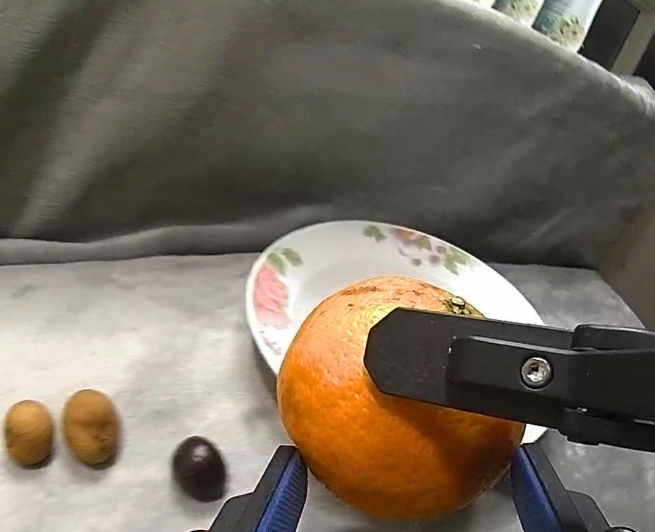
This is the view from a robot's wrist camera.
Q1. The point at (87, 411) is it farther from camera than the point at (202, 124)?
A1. Nope

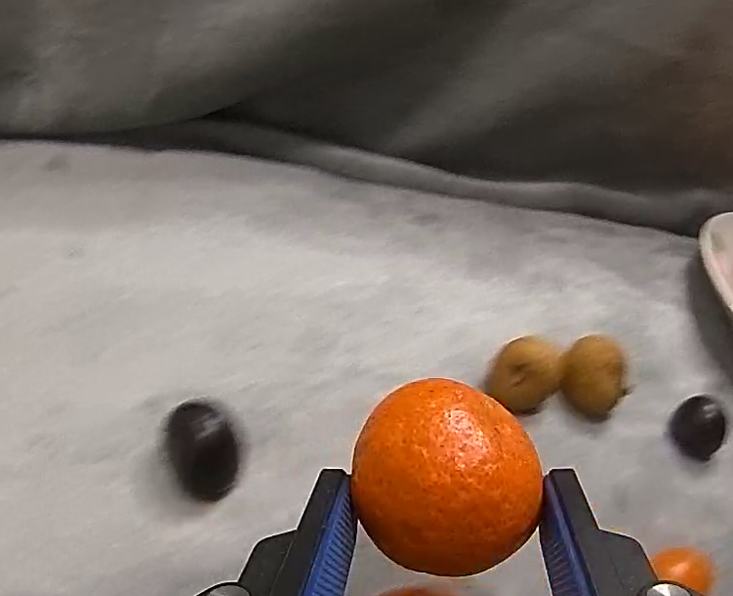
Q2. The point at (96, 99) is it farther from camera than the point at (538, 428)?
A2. Yep

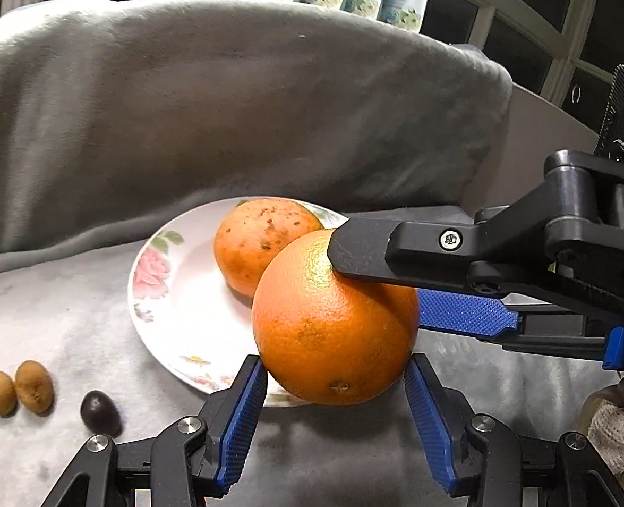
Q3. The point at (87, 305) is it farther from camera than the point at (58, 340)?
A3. Yep

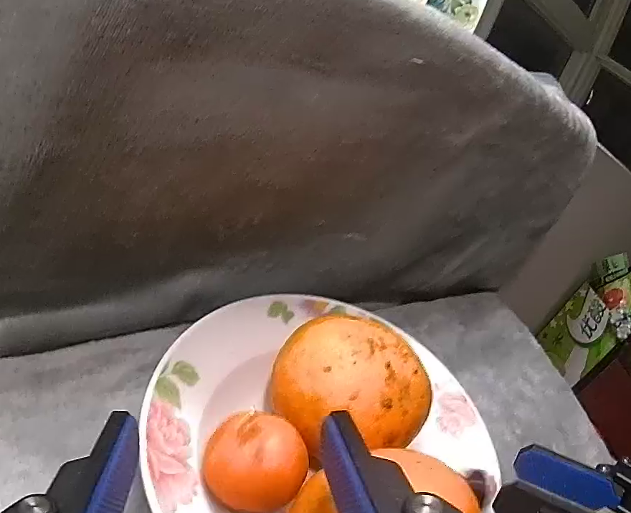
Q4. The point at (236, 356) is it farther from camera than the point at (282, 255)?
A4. Nope

